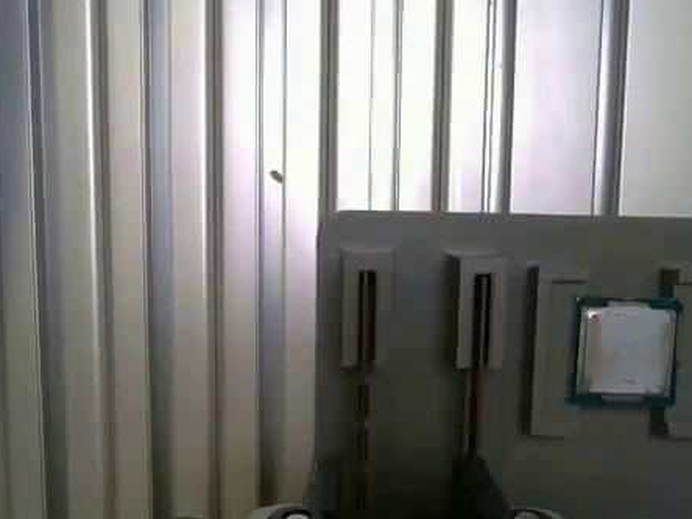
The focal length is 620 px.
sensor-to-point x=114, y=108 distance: 22 centimeters
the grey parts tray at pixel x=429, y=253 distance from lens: 21 centimeters
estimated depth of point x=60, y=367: 22 centimeters
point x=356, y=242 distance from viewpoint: 21 centimeters
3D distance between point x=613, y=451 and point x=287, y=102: 17 centimeters
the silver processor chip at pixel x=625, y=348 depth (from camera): 20 centimeters
